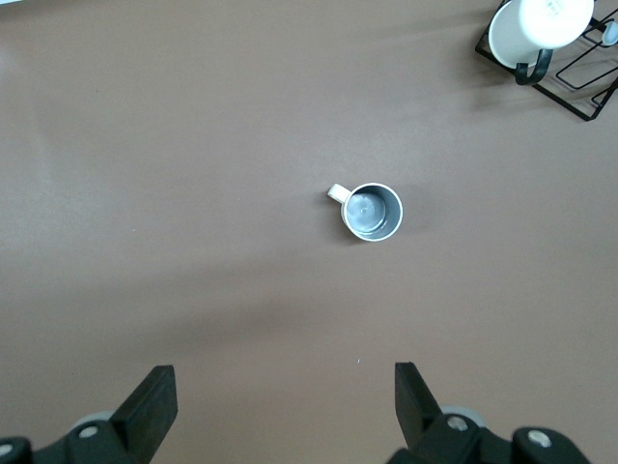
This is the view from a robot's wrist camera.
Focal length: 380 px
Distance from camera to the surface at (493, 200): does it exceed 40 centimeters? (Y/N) Y
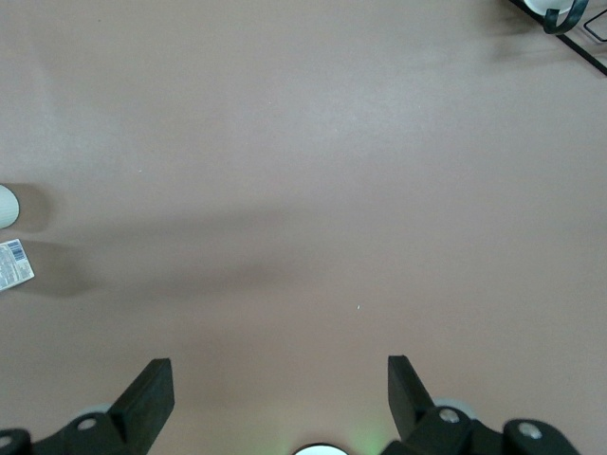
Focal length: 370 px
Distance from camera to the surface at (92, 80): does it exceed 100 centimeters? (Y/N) N
